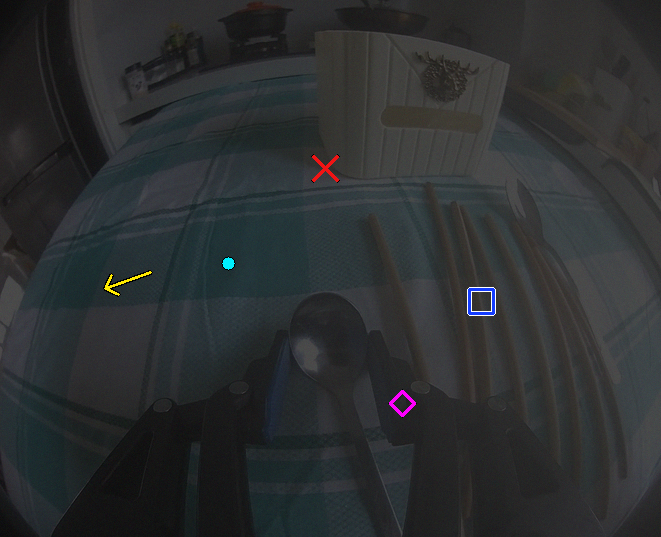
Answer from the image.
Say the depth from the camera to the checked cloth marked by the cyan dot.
15.5 cm.
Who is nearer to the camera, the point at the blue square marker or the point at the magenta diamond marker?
The point at the magenta diamond marker.
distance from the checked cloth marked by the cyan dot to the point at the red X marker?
12.3 cm.
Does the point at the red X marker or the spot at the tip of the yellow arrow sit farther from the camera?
The point at the red X marker.
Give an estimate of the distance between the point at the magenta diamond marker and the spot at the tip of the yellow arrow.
20.9 cm.
